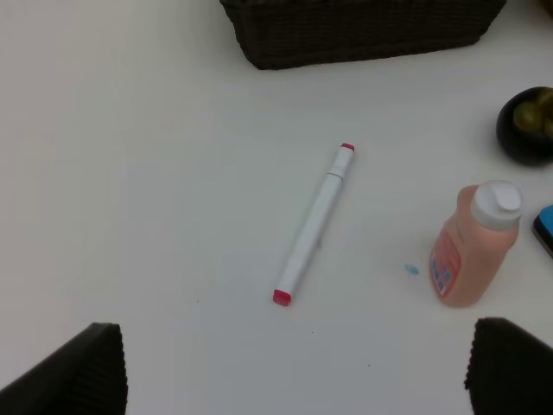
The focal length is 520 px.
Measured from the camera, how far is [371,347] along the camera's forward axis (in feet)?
1.15

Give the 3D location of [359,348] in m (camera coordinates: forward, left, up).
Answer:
(0.349, -0.055, -0.095)

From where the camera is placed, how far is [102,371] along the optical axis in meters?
0.10

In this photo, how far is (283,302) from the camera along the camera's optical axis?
36.1cm

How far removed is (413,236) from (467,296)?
61mm

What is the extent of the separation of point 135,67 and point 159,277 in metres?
0.23

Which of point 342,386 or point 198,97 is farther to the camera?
point 198,97

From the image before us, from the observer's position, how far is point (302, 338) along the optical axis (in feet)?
1.16

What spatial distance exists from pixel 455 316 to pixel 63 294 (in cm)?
27.3

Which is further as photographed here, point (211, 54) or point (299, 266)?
point (211, 54)

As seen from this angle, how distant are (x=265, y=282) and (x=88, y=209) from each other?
0.15 meters

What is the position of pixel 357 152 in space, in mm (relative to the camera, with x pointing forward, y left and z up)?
(445, -69, 44)

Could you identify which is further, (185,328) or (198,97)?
(198,97)

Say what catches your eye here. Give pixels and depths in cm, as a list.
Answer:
- bottle [473,247]: 31.6 cm
- marker [316,224]: 39.5 cm

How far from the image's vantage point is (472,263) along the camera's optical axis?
328 millimetres

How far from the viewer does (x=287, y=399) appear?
0.33 metres

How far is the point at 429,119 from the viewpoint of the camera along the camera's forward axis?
46.5 centimetres

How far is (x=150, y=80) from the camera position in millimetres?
493
